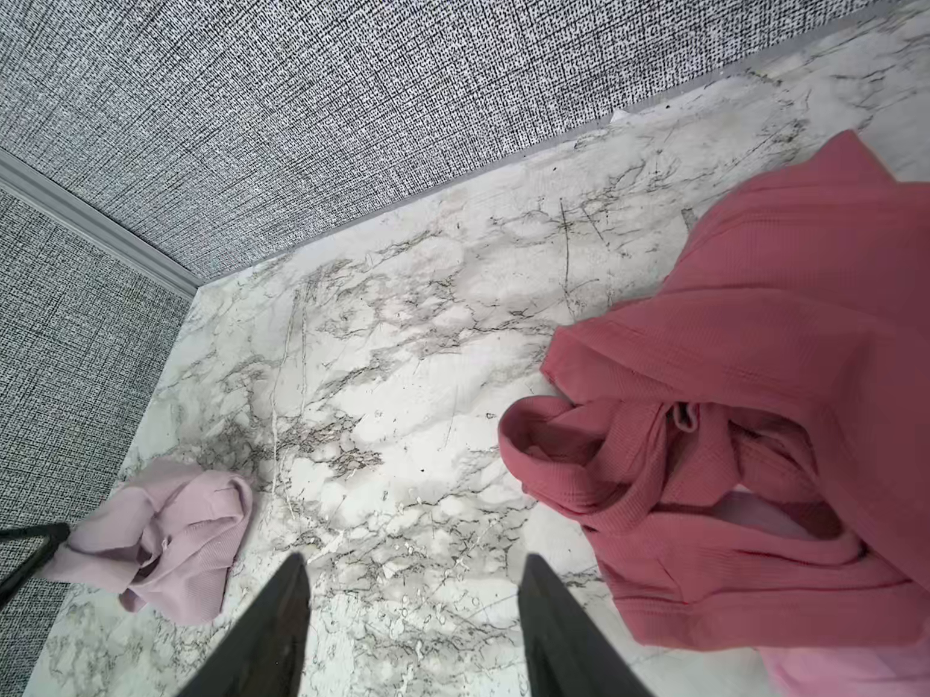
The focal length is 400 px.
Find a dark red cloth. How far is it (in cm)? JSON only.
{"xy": [804, 378], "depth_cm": 17.5}
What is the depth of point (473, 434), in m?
0.338
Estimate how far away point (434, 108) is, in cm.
46.3
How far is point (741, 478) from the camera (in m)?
0.199
